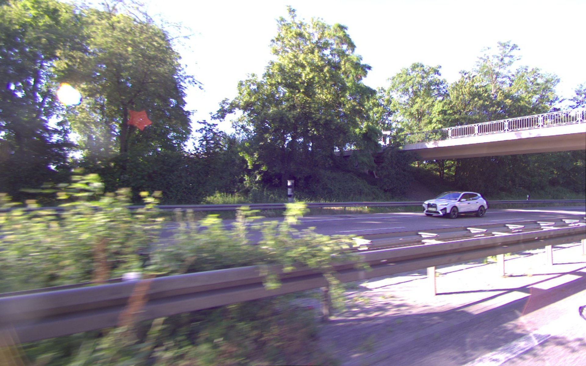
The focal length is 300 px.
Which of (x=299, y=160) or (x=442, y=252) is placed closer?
(x=442, y=252)

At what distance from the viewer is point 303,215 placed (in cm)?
1720

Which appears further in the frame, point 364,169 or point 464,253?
point 364,169

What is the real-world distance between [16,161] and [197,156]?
8520 mm

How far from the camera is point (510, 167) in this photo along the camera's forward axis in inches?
1644

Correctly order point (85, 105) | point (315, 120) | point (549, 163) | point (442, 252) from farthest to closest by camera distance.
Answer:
point (549, 163) → point (85, 105) → point (315, 120) → point (442, 252)

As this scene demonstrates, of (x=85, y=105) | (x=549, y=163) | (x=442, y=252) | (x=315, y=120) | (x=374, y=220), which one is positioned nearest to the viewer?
(x=442, y=252)

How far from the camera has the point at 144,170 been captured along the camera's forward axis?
55.6 feet

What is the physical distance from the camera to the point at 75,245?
8.59 m

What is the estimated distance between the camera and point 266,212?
17.6m

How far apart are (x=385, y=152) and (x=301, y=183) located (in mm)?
9228

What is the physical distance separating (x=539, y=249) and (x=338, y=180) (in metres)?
18.6

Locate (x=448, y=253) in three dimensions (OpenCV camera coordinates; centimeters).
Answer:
(212, 91, 415)

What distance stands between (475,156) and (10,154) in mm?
39273

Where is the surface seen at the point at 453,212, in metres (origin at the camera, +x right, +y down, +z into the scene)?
(10.34, 1.70, 19.64)

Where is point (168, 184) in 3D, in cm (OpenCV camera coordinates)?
(-762, -2, 1805)

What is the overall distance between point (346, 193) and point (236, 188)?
9.18 m

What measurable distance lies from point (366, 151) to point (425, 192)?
9681 millimetres

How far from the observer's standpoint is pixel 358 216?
17552 mm

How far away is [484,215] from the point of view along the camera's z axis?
19689 millimetres

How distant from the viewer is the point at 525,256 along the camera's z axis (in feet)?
23.7

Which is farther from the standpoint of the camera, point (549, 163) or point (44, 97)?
point (549, 163)

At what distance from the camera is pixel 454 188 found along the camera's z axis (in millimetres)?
35508
